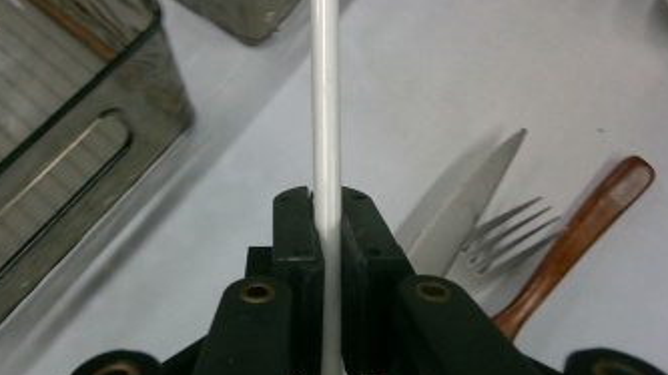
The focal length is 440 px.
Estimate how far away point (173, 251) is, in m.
0.200
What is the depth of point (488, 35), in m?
0.231
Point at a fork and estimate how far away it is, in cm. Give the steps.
Location: (506, 241)
Endpoints: (484, 223), (518, 267)
Apparent span = sqrt((518 - 484)**2 + (267 - 223)**2) = 56 px
Physical span ~ 2.5 cm
Distance from the camera = focal length * physical span / apparent span = 440 * 2.5 / 56 = 19.6 cm
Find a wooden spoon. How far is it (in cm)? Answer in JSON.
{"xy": [626, 181], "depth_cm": 20.1}
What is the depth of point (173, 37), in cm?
23.1
